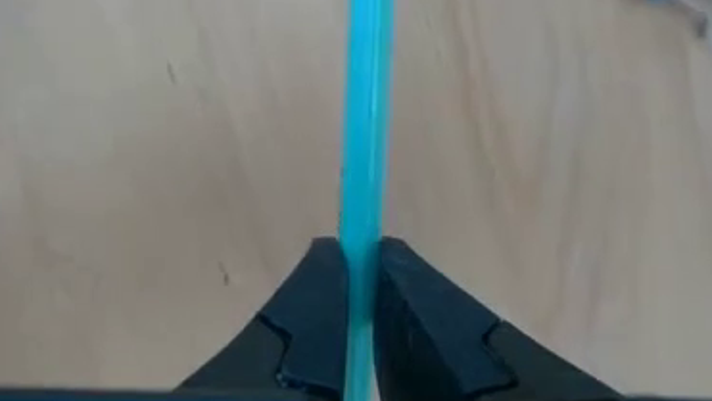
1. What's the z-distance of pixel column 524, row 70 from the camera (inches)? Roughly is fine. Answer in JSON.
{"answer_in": 5}
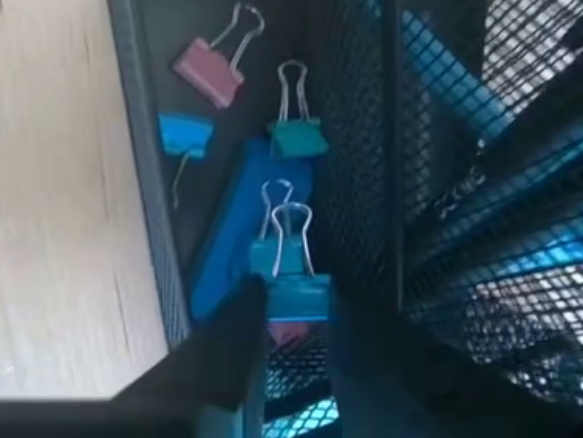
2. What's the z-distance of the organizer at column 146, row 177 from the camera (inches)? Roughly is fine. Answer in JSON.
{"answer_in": 5}
